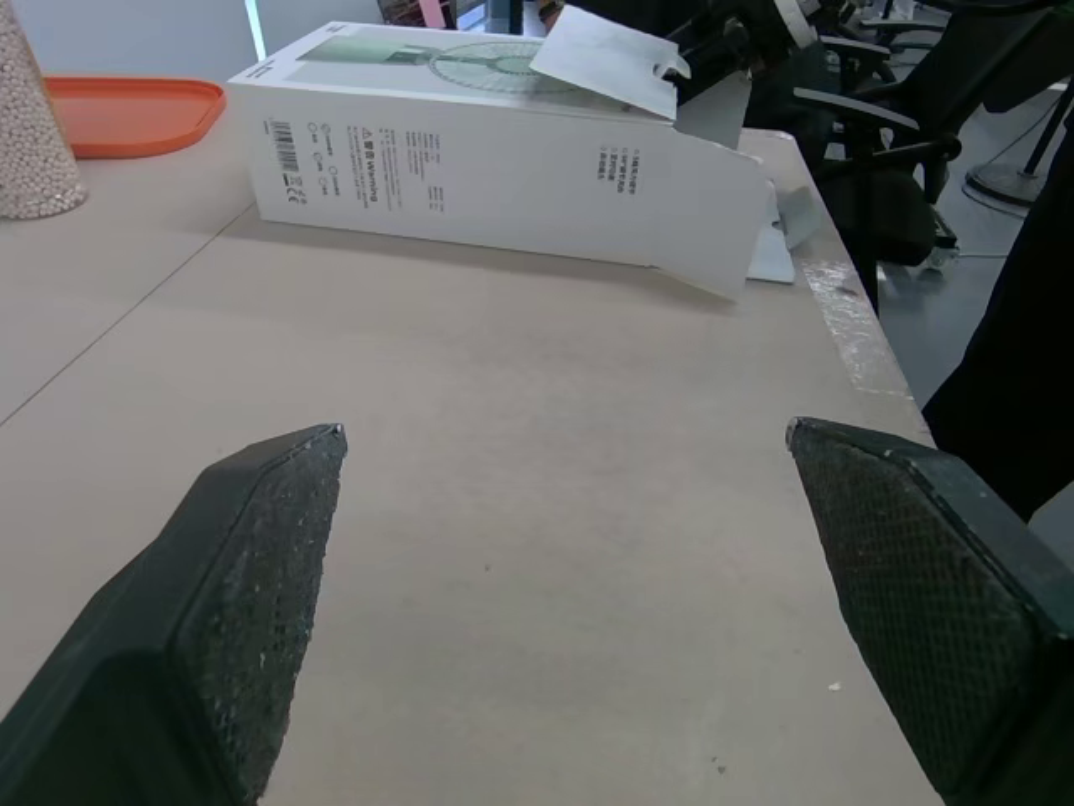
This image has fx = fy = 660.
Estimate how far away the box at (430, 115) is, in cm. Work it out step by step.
True span ≈ 28.0 cm
Opposite edges: (230, 82), (760, 170)
Span in the image = √((760 - 230)² + (170 - 82)²) = 537 px
Depth = focal length · true span / span in the image = 660 · 28.0 / 537 = 34.4 cm
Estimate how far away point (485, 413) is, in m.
0.276
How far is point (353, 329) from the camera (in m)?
0.318
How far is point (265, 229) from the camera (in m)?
0.392
